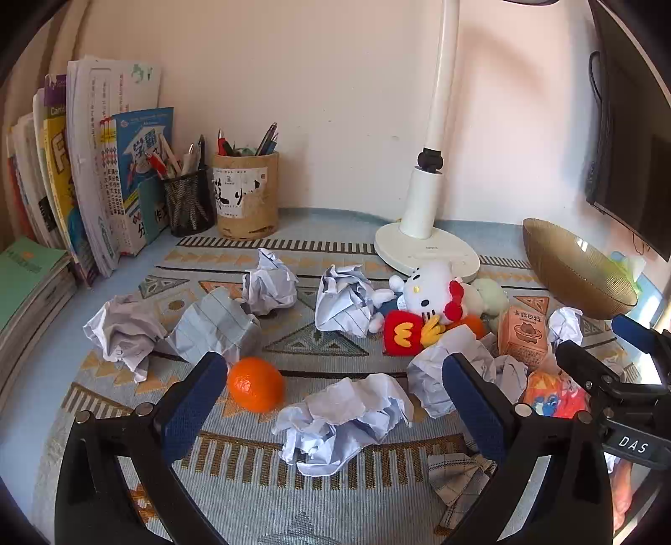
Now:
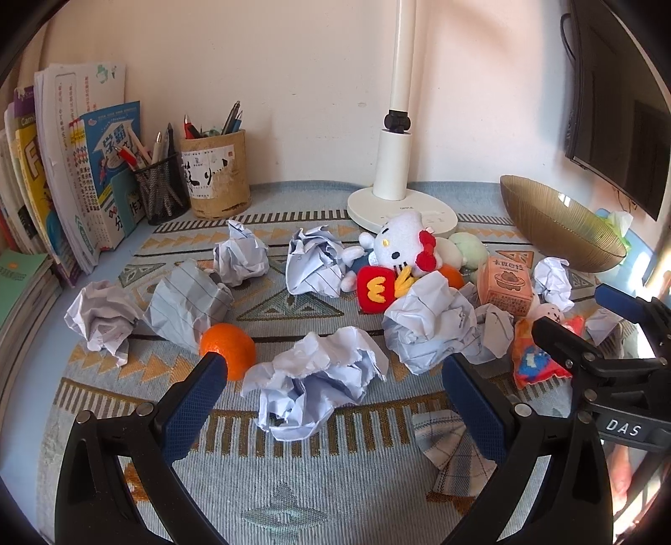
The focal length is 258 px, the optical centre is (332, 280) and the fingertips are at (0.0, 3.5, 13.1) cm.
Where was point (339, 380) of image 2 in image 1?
[367, 423]
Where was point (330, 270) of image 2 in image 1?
[360, 311]
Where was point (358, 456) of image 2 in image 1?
[375, 491]
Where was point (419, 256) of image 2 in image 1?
[447, 306]
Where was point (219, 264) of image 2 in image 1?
[249, 293]
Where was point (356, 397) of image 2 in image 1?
[379, 438]
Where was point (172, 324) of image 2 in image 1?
[199, 350]
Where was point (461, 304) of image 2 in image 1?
[483, 356]
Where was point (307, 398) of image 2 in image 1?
[336, 439]
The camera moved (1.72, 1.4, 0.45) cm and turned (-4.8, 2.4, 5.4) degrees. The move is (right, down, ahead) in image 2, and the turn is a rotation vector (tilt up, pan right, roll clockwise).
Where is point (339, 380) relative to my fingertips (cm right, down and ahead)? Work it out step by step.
Match in image 1: (367, 423)
Lens distortion: too large to triangulate
Depth ≈ 12.8 cm
Right of the camera ≈ 0.4 cm
Down from the camera ≈ 5.3 cm
From the fingertips = (right, down, depth) − fingertips = (0.4, 5.3, 12.8) − (0.0, 3.5, 13.1) = (0.4, 1.8, -0.3) cm
Between the fingers? maybe
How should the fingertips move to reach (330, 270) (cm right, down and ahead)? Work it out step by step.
Match in image 1: (360, 311)
Lens distortion: small
Without the rotation = (360, 311) rotated by (4.8, -2.4, -5.4) degrees = (351, 287)
Disparity in x = 351 − 330 = 21 px
Pixels from centre = 351 − 332 = 19 px
Depth = (focal length × move right − pixels from centre × move ahead) ÷ disparity = (258 × 1.72 − 19 × 0.45) ÷ 21 = (443.76 − 8.55) ÷ 21 = 435.21 ÷ 21 = 20.7 cm
Right of the camera = (x − centre x) × depth ÷ focal length = (330 − 332) × 20.7 ÷ 258 = -0.2 cm
Down from the camera = (y − centre y) × depth ÷ focal length = (270 − 280) × 20.7 ÷ 258 = -0.8 cm
From the fingertips = (right, down, depth) − fingertips = (-0.2, -0.8, 20.7) − (0.0, 3.5, 13.1) = (-0.2, -4.3, 7.6) cm
Between the fingers? no
